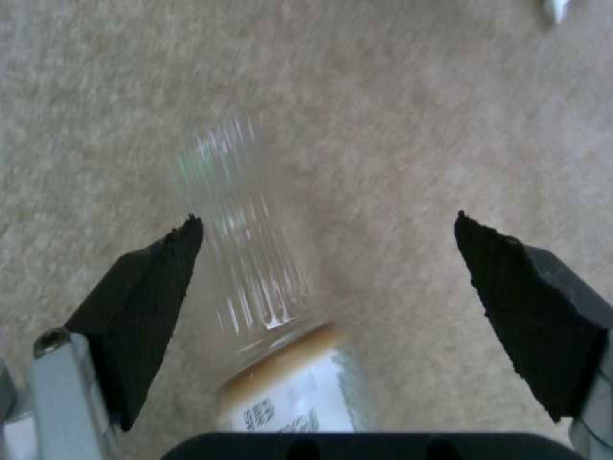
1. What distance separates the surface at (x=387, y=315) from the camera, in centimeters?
About 18.0 centimeters
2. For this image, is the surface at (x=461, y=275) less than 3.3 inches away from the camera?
No
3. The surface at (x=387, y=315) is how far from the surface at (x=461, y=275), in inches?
About 2.4 inches
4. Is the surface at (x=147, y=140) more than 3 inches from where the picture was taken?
Yes
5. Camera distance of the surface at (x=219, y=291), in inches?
About 6.0 inches
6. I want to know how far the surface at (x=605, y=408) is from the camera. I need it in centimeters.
About 7.1 centimeters
